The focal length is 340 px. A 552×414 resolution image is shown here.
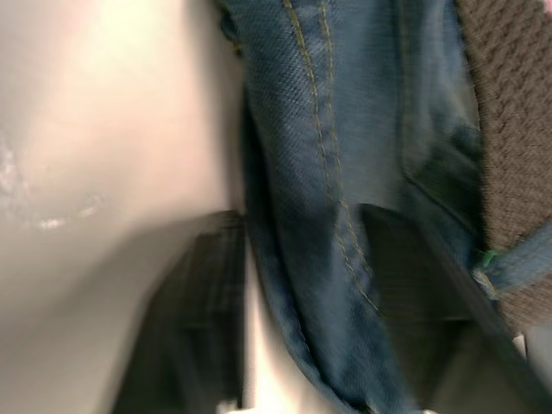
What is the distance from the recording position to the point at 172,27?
0.272ft

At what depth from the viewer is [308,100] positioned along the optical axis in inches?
3.33

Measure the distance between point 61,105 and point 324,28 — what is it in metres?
0.06

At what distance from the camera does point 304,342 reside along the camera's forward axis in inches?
4.25

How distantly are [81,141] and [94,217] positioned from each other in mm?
16

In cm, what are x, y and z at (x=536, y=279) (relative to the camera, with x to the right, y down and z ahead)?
(9.7, 2.8, 12.2)

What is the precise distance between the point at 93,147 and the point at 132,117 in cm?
1.1

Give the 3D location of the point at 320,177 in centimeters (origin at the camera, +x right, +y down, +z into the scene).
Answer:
(1.2, -0.7, 9.0)

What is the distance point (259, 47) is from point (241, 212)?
0.139 ft

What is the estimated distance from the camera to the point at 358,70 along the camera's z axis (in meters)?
0.11

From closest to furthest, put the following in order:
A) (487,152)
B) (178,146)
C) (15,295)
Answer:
1. (15,295)
2. (178,146)
3. (487,152)

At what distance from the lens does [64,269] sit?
2.68 inches

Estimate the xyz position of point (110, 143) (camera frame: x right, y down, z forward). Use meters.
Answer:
(-0.036, -0.013, 0.074)

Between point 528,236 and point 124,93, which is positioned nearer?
point 124,93

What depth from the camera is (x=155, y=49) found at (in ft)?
0.26

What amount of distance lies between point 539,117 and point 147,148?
13.2 centimetres

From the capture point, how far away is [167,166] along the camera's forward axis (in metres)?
0.08

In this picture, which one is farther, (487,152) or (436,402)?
(487,152)

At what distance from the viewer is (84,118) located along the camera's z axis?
0.231 ft

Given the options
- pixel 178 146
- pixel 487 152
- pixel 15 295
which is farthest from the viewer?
pixel 487 152

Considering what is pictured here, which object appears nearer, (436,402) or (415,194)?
(436,402)

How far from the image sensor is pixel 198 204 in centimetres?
9.0

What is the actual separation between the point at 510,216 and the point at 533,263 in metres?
0.02
